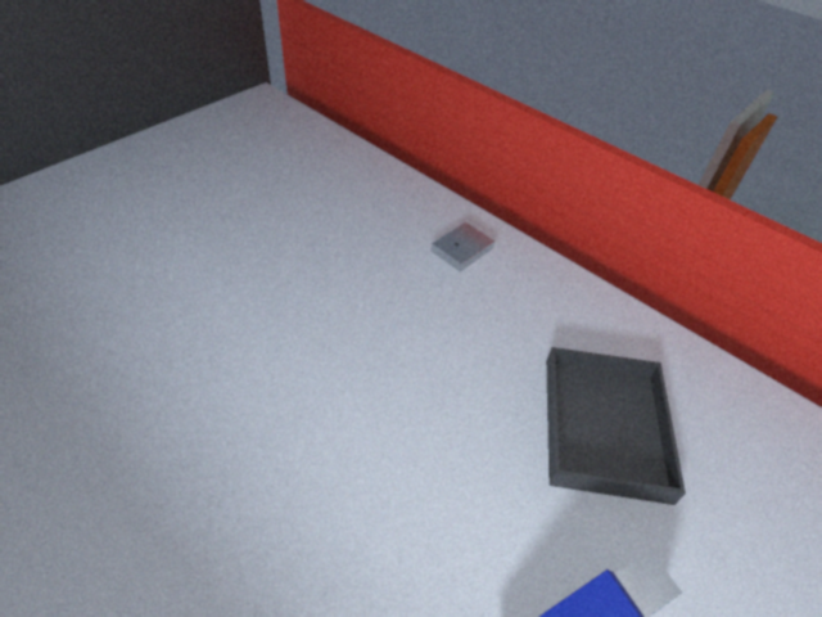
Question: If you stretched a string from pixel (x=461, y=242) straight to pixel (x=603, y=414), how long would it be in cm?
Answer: approx. 33.3 cm

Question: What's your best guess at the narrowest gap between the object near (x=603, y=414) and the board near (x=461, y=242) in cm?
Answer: approx. 19.2 cm

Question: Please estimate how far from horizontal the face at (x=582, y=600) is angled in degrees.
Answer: approx. 30 degrees

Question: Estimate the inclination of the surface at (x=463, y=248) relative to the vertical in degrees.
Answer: approx. 88 degrees

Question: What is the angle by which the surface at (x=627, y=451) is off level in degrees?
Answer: approx. 0 degrees

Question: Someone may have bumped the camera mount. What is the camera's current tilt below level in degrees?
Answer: approx. 48 degrees

